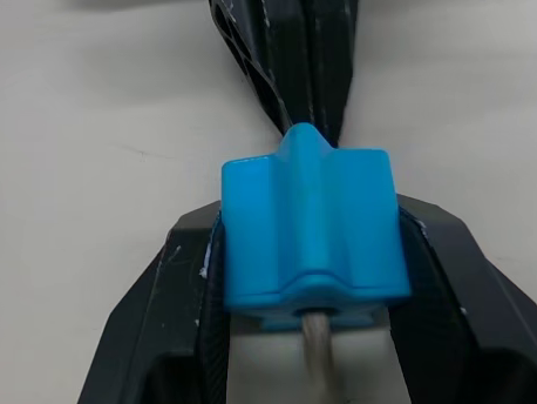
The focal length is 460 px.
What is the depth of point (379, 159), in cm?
8.7
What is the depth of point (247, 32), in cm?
9.6
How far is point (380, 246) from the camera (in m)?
0.08
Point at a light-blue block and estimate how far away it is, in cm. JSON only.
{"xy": [314, 229], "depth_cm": 7.3}
